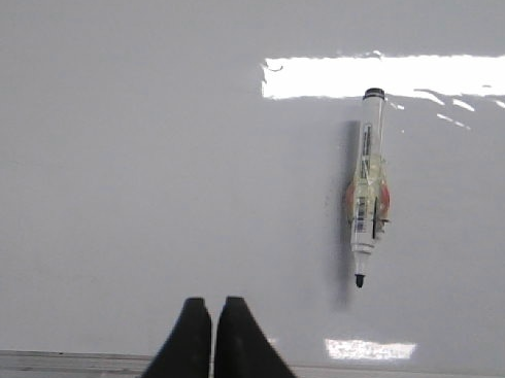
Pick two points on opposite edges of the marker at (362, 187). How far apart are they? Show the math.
Real size ≈ 2.6 cm
Edges: (348, 187), (386, 187)
Size in the image = 386 - 348 = 38 px
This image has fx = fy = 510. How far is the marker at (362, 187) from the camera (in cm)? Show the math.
Depth = focal length * real size / size in the image = 510 * 2.6 / 38 = 34.9 cm
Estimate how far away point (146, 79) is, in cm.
38.3
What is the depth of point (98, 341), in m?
0.32
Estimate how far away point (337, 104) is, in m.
0.38
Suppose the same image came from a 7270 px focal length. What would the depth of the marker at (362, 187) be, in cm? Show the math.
Depth = focal length * real size / size in the image = 7270 * 2.6 / 38 = 497.4 cm
